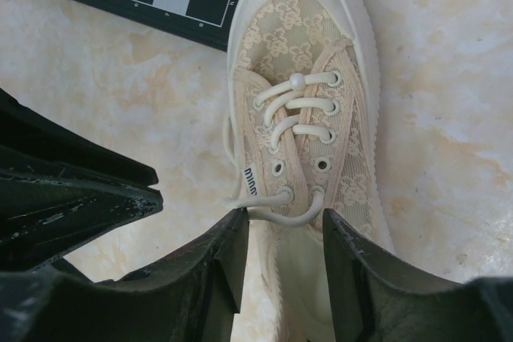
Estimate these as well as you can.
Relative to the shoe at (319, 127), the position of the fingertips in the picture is lower.
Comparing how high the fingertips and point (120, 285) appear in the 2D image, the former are higher.
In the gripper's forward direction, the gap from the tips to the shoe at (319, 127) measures 0.043 m.
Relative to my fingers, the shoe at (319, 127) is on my right.
